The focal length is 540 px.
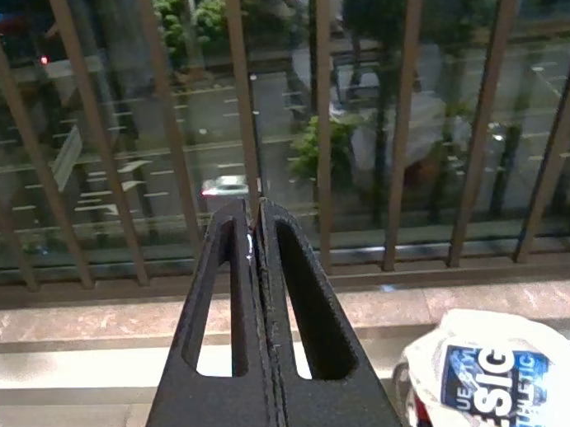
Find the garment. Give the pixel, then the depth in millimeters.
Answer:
(516, 398), 801 millimeters

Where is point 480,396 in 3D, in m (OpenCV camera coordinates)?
(0.279, 0.266, 0.815)

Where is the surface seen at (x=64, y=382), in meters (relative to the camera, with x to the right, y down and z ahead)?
(-0.491, 0.376, 1.126)

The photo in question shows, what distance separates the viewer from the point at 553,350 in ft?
2.702

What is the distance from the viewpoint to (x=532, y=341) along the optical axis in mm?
836

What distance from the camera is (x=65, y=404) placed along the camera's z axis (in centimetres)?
116.1

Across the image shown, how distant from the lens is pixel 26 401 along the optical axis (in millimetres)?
1163

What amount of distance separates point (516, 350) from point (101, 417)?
84.9 cm

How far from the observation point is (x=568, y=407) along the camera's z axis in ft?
2.613

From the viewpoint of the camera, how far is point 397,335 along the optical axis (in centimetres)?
108.4

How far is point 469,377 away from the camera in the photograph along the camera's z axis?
83.4 centimetres

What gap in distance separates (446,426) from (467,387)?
0.066m

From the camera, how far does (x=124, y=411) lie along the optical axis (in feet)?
3.798
